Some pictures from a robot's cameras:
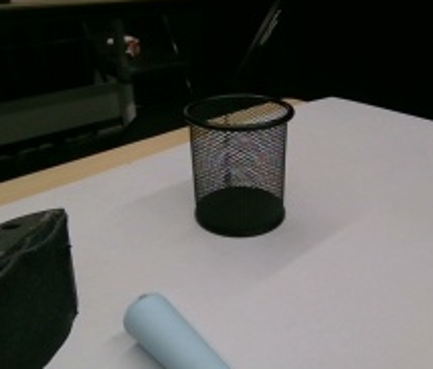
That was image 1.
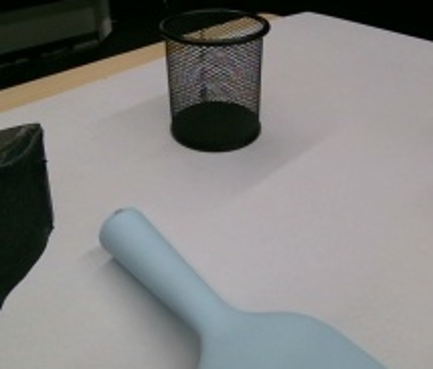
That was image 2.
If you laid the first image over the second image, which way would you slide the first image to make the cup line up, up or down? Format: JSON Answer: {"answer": "up"}
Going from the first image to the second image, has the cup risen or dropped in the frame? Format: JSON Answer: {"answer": "risen"}
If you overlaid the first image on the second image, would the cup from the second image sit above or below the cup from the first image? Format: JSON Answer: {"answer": "above"}
